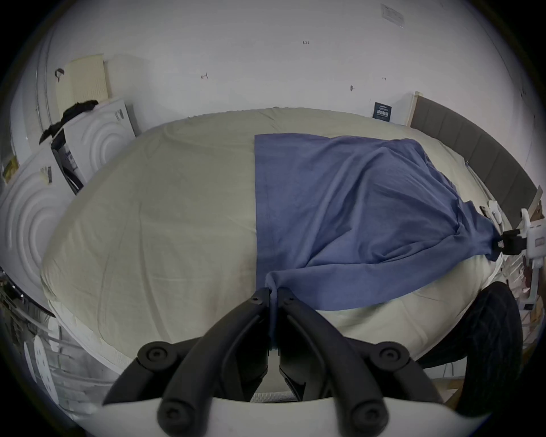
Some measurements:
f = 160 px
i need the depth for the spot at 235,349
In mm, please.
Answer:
50
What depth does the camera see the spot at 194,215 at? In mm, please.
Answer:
239
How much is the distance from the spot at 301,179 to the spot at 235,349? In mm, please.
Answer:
275
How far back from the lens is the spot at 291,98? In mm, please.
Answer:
864
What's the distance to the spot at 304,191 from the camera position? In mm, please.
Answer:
265
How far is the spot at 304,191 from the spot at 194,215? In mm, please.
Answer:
185
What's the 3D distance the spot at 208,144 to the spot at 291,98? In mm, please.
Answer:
779
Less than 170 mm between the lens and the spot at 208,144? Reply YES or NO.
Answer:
NO
